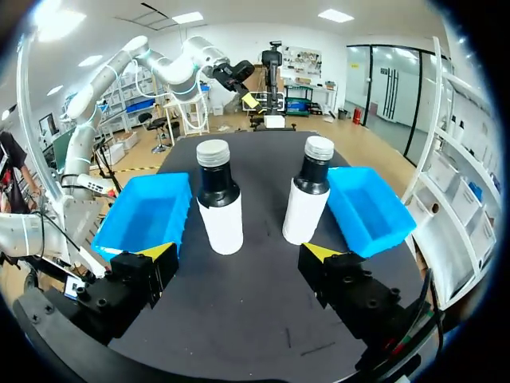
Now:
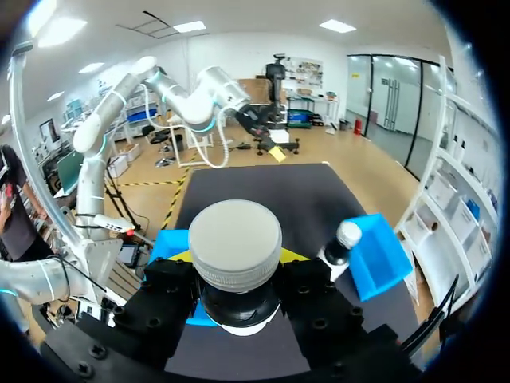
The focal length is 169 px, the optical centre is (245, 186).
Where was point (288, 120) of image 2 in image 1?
[286, 108]
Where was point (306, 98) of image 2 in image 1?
[304, 87]
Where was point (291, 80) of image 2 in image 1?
[289, 69]
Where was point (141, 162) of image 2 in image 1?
[138, 149]
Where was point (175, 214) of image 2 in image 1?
hidden
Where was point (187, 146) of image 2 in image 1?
[184, 133]
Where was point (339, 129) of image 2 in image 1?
[337, 118]
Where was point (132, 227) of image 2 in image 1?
[114, 188]
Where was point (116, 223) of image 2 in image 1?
[98, 182]
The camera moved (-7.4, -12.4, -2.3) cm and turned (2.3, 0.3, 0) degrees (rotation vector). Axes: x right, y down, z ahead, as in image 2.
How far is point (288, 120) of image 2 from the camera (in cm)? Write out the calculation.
Same point in image 1: (286, 108)
Lens distortion: too large to triangulate
Depth by eye: about 373.8 cm
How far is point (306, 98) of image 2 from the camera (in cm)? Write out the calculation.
Same point in image 1: (304, 87)
Lens distortion: too large to triangulate
Depth by eye: about 365.6 cm
